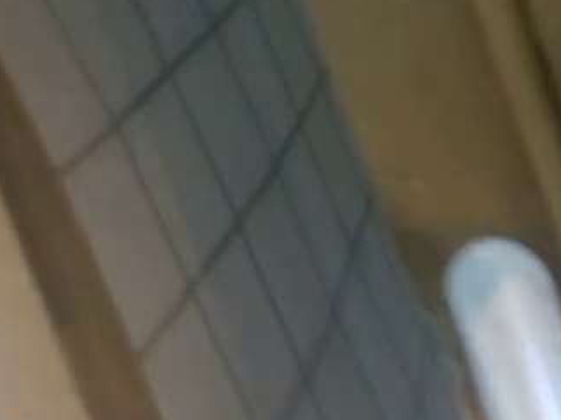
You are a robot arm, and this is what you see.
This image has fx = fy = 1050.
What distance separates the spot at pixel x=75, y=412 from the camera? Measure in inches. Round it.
8

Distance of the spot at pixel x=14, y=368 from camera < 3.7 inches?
No.

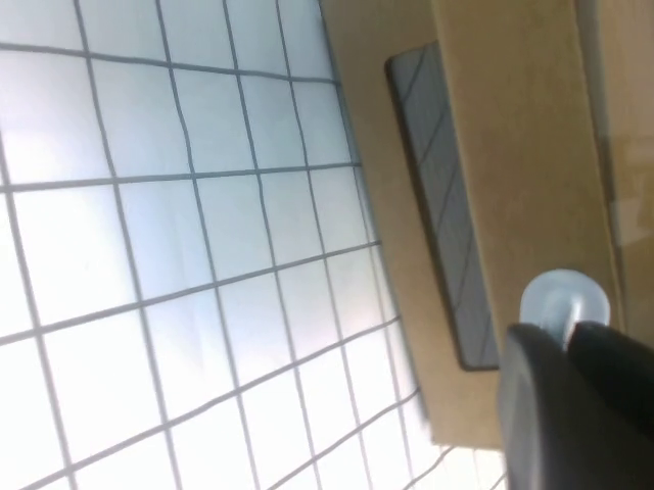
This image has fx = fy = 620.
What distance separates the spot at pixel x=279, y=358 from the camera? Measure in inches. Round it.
12

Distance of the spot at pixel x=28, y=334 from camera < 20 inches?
Yes.

